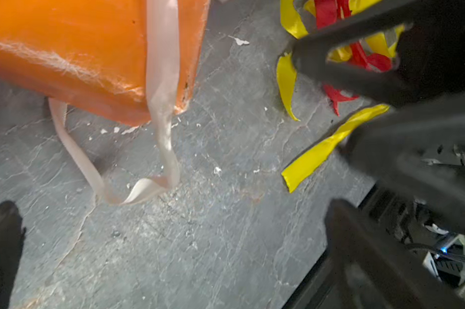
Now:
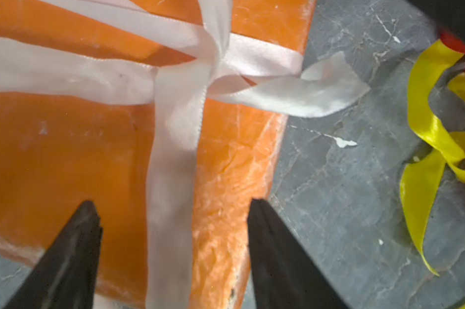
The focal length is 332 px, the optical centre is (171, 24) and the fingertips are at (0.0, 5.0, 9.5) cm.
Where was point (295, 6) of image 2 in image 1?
out of view
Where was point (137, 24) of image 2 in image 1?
out of view
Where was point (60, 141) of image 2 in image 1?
out of view
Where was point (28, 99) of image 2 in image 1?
out of view
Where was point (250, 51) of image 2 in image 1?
out of view
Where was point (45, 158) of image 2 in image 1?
out of view
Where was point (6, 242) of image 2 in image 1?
[26, 47]
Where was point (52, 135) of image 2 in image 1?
out of view
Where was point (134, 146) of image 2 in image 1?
out of view
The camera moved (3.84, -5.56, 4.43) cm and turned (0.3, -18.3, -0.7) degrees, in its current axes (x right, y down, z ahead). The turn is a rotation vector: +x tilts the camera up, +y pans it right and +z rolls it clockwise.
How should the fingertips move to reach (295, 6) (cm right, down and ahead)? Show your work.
In image 1: out of view, so can't triangulate
Depth ≈ 14.0 cm
Right of the camera = (x - centre x) * depth / focal length = (295 - 171) * 14.0 / 332 = 5.2 cm
Down from the camera = (y - centre y) * depth / focal length = (6 - 24) * 14.0 / 332 = -0.8 cm
From the fingertips = (right, down, depth) - fingertips = (5.2, -0.8, 14.0) - (0.0, 5.0, 9.5) = (5.2, -5.8, 4.5) cm
Would closing now pinch that exact spot? no
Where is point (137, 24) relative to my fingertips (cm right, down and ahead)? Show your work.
In image 1: out of view, so can't triangulate
Depth ≈ 12.5 cm
Right of the camera = (x - centre x) * depth / focal length = (137 - 171) * 12.5 / 332 = -1.3 cm
Down from the camera = (y - centre y) * depth / focal length = (24 - 24) * 12.5 / 332 = 0.0 cm
From the fingertips = (right, down, depth) - fingertips = (-1.3, 0.0, 12.5) - (0.0, 5.0, 9.5) = (-1.3, -5.0, 3.0) cm
Would closing now pinch that exact spot? no
